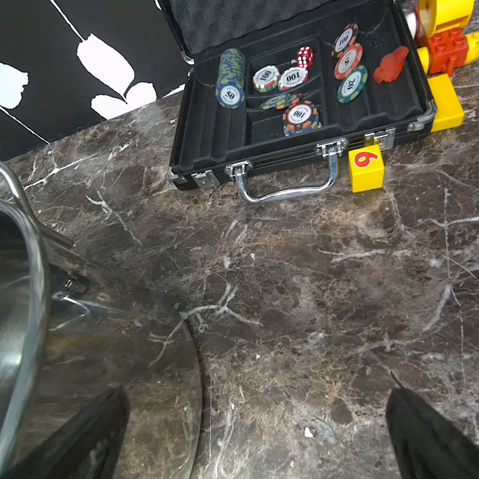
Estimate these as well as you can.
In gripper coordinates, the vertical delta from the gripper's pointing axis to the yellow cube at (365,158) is 4.5 cm up.
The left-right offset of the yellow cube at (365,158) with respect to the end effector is 10.0 cm to the right.
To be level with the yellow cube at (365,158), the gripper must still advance 19.0 cm.
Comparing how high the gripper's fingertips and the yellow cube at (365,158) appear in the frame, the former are lower.
